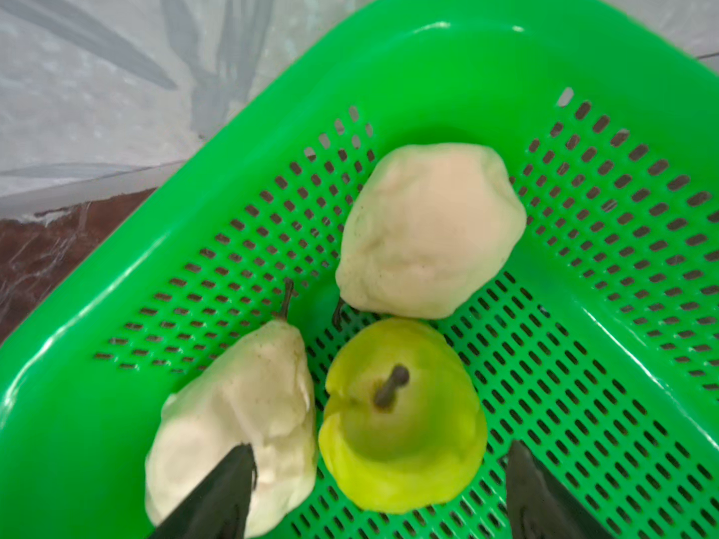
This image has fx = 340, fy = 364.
Looking at the surface at (401, 277) and the surface at (282, 311), the one further back is the surface at (282, 311).
Measured from the camera, the surface at (668, 181) is 10.3 centimeters away.
The estimated depth of the surface at (301, 228) from the camera is 15.1 centimeters.
Of the surface at (714, 148) and the surface at (552, 371), the one in front from the camera's view is the surface at (714, 148).
